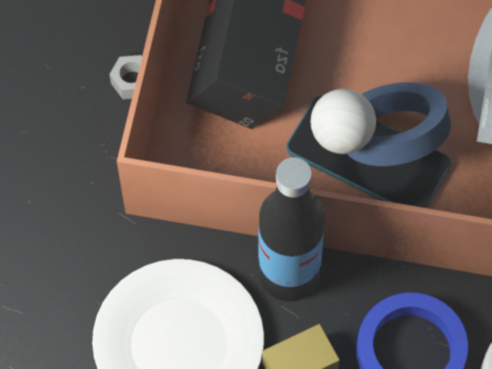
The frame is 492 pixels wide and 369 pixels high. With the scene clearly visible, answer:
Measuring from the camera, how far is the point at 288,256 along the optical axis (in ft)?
5.252

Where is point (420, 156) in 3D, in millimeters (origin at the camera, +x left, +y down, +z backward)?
(-169, -27, -1692)

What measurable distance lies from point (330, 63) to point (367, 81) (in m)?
0.043

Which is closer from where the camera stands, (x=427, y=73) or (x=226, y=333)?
(x=226, y=333)

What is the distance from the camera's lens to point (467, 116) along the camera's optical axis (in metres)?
1.785

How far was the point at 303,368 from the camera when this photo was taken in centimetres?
164.2

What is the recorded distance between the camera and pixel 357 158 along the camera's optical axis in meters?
1.712

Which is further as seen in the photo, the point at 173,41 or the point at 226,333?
the point at 173,41

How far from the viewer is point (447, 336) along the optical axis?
1.684 meters

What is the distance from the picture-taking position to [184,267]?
170.3cm

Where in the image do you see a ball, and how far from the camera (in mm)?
(343, 121), 1647 mm

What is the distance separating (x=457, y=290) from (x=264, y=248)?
0.704 feet

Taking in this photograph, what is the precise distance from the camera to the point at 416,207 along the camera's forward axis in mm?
1615

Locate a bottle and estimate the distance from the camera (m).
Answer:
(290,234), 1.569 m

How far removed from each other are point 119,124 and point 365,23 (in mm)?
279

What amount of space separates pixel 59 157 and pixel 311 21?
0.301 metres

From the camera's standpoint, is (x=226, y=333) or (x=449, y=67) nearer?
(x=226, y=333)

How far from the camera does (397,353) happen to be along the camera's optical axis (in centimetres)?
168.3

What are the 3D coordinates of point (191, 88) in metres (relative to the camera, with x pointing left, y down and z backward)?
(0.055, -0.097, -1.755)
